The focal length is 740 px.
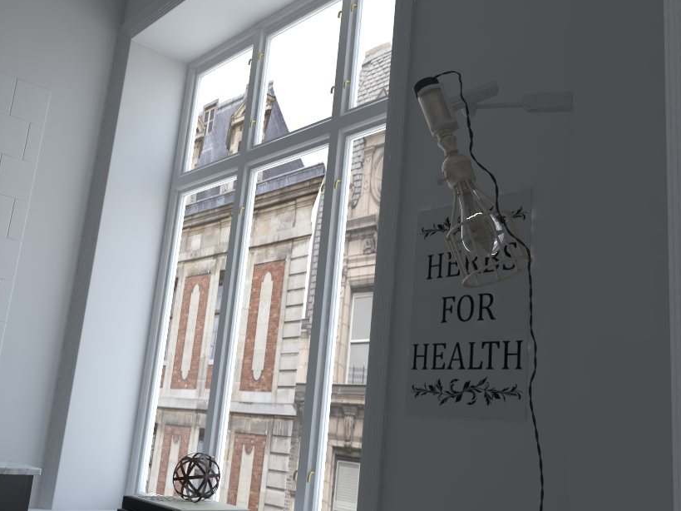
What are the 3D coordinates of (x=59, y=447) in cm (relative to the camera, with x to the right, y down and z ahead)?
(-112, 76, 296)

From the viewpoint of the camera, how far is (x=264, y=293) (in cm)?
273

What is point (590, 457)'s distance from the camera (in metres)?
1.00

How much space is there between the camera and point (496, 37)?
64.8 inches

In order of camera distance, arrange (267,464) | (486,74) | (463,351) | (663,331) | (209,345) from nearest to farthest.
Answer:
1. (663,331)
2. (463,351)
3. (486,74)
4. (267,464)
5. (209,345)

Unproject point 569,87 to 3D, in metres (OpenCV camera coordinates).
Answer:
(0.46, -0.34, 1.47)

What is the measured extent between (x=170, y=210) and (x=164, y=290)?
0.37 metres

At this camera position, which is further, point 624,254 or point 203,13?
point 203,13

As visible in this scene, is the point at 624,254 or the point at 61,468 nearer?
the point at 624,254

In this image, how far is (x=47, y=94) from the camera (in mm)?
3160

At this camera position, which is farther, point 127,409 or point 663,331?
point 127,409

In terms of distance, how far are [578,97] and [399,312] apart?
716 mm

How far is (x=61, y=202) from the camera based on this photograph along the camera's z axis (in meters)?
3.15

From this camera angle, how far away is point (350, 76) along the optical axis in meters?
2.59

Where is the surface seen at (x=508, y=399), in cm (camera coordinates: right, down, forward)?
(32, 28, 142)

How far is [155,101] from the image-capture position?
11.2 ft

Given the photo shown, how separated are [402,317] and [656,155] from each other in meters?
0.75

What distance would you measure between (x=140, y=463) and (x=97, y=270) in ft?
2.73

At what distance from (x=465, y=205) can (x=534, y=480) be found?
0.52m

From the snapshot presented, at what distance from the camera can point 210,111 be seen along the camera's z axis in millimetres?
3358

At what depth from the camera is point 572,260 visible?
1066 millimetres

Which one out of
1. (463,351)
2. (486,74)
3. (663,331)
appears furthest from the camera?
(486,74)

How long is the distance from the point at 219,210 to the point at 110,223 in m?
0.50
